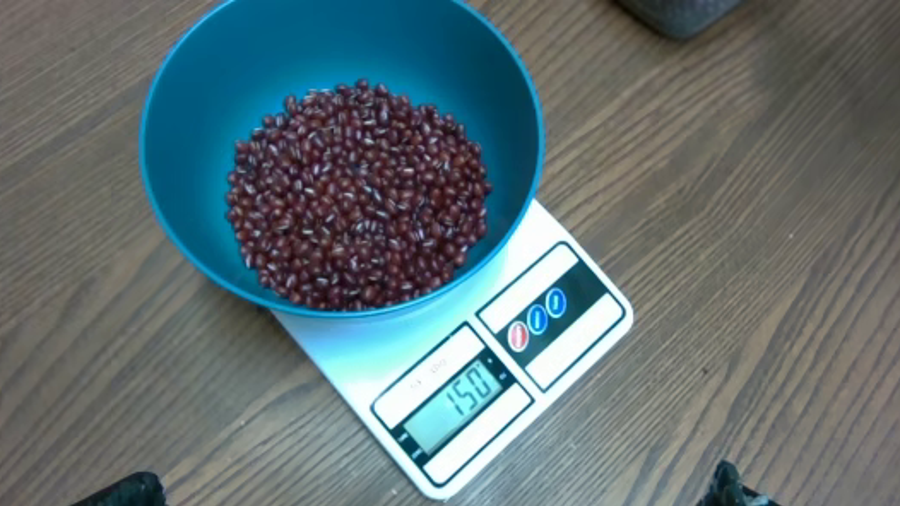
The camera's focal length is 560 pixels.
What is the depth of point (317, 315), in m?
0.208
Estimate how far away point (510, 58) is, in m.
0.250
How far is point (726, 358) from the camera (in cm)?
32.0
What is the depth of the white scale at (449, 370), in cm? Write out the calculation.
Real size ~ 15.2 cm
Opposite edges: (355, 411), (571, 234)
Size in the image = sqrt((571 - 355)**2 + (411 - 234)**2) = 279 px
Distance = focal length * real size / size in the image = 560 * 15.2 / 279 = 30.5 cm
